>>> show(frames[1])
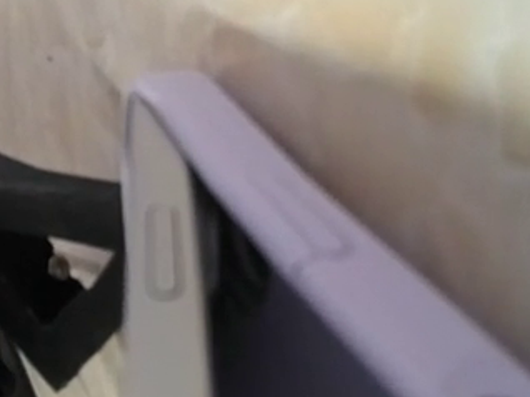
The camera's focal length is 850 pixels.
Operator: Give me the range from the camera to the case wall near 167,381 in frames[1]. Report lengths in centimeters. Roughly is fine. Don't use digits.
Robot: Seven centimetres.
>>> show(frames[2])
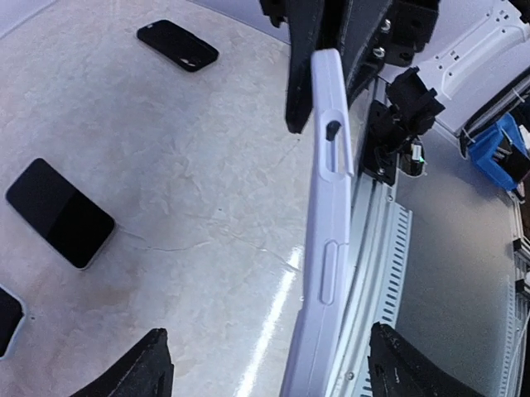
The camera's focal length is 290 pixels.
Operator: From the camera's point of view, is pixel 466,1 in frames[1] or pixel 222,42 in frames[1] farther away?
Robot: Pixel 222,42 in frames[1].
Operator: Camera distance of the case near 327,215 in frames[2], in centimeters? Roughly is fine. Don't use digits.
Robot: Nine centimetres.
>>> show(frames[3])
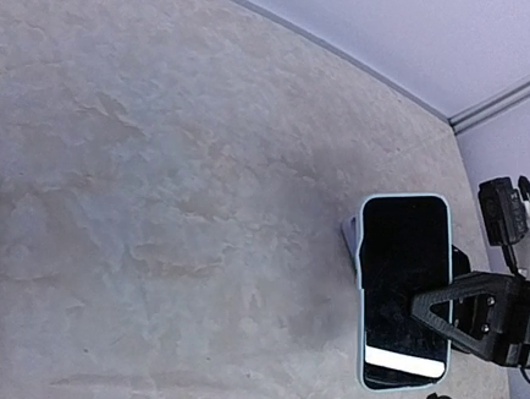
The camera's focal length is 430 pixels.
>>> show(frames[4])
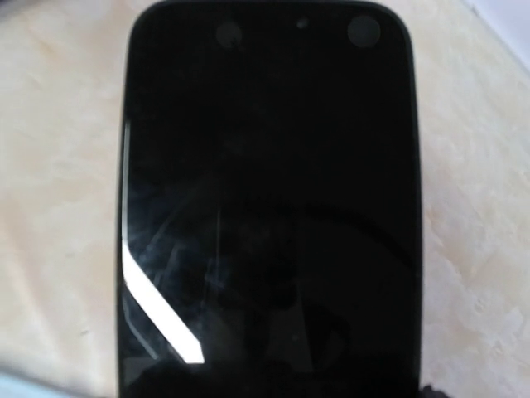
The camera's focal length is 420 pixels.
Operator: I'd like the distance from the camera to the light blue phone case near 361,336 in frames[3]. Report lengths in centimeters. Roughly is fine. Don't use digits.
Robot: Thirty-one centimetres.
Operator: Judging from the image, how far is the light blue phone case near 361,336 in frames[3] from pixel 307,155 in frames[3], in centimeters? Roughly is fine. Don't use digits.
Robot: Twenty-one centimetres.
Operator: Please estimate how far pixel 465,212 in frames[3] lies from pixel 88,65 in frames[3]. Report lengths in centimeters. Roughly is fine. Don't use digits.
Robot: Sixty-three centimetres.
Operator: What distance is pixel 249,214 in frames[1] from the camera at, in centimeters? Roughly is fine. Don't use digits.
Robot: Nine centimetres.
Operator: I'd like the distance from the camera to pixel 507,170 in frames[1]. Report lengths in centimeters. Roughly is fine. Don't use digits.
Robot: Eight centimetres.
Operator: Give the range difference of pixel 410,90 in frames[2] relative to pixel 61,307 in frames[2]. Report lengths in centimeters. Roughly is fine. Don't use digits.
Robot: Fourteen centimetres.
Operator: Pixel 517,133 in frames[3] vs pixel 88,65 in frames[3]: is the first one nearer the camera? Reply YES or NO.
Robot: NO.
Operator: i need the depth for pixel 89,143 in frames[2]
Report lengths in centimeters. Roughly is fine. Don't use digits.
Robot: Thirty-three centimetres.
